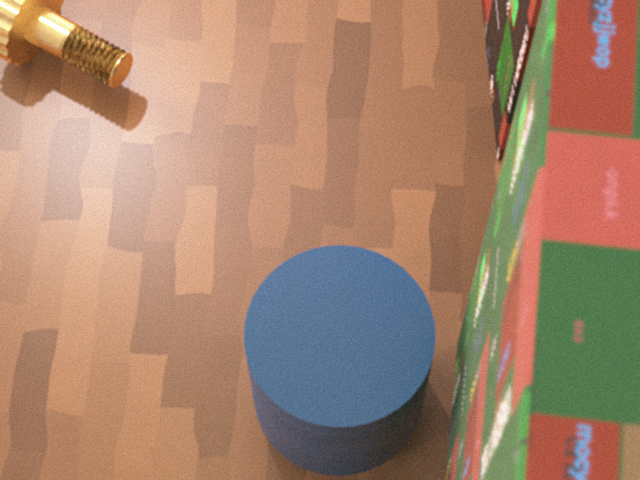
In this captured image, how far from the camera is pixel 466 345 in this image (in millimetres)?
370

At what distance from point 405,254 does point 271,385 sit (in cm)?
8.4

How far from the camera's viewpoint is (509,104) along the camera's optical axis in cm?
41.1

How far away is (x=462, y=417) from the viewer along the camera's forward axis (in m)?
0.354

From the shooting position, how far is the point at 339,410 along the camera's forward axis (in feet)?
1.179

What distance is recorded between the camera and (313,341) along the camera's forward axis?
36.6 cm

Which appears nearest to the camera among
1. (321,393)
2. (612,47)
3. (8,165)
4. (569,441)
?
(569,441)

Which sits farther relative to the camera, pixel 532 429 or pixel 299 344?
pixel 299 344

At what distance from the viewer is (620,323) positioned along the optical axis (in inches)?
8.37

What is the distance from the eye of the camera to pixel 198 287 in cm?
42.7

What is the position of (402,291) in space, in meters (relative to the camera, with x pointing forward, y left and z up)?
(0.371, -0.021, -0.013)

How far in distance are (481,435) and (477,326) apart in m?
0.053

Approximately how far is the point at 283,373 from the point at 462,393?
1.77 inches

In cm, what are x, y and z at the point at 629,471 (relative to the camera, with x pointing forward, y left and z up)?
(20.4, -4.3, -3.2)

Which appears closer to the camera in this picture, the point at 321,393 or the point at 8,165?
the point at 321,393

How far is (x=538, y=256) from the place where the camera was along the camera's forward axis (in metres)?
0.217
